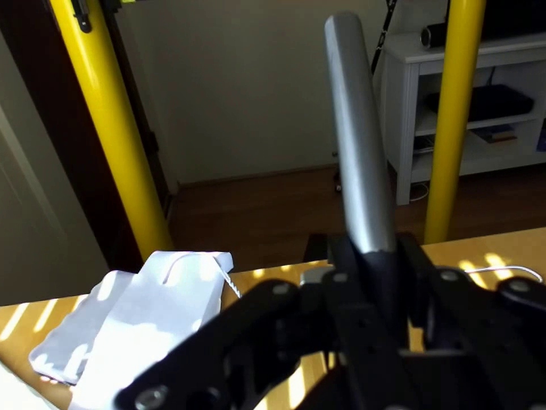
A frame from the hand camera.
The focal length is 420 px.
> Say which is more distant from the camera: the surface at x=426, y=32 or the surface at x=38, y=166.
surface at x=426, y=32
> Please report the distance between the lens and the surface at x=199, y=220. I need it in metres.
1.90
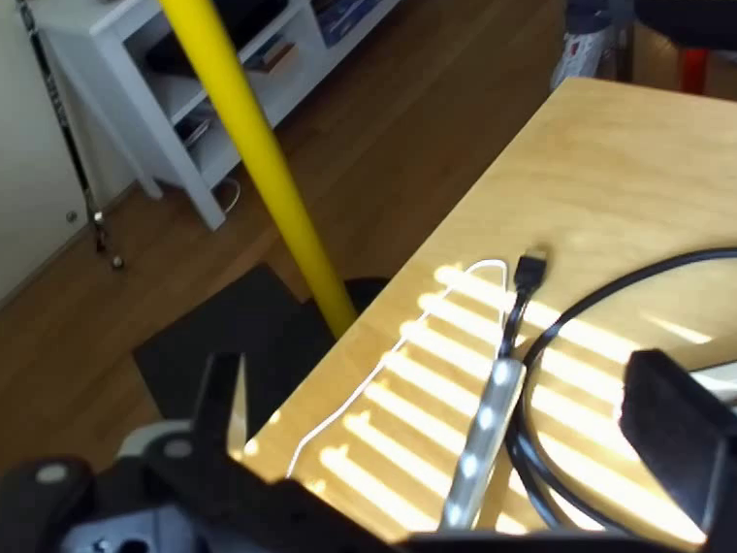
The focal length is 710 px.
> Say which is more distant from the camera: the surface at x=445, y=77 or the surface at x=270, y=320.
surface at x=445, y=77
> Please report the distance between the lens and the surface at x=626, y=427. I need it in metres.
0.17
